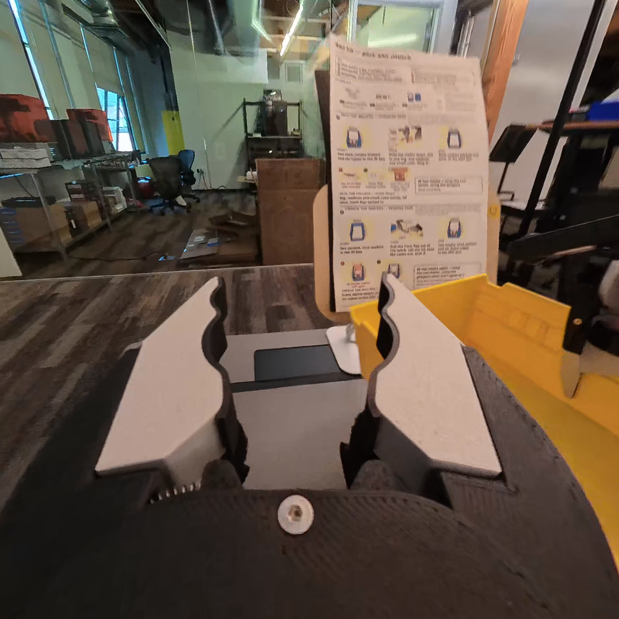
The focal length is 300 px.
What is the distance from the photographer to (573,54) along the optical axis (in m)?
4.19

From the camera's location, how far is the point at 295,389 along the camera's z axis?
1.828 feet

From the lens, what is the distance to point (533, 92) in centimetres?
433.6

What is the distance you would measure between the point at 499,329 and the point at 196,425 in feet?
1.48

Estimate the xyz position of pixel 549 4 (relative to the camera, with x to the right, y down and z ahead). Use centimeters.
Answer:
(307.2, -391.4, 387.6)

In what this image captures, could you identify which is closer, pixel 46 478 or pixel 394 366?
pixel 46 478

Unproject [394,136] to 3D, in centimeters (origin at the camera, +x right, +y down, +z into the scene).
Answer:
(14.1, -28.8, 50.3)

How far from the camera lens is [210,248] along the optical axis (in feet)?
9.97

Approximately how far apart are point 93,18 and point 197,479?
6.66m

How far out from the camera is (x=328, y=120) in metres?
0.49

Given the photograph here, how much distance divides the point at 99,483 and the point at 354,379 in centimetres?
54.8

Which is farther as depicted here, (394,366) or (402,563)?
(394,366)

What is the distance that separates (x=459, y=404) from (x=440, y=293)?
1.217 ft

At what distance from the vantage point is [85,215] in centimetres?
342.0

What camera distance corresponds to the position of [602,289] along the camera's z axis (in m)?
0.28

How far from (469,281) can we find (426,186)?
7.66 inches

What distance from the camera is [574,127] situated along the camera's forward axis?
1963mm

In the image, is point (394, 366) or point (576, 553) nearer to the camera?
point (576, 553)

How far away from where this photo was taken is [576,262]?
0.33 meters

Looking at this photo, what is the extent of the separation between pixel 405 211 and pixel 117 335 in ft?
6.60

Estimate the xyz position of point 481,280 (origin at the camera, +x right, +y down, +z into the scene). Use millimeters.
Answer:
(240, -42, 430)
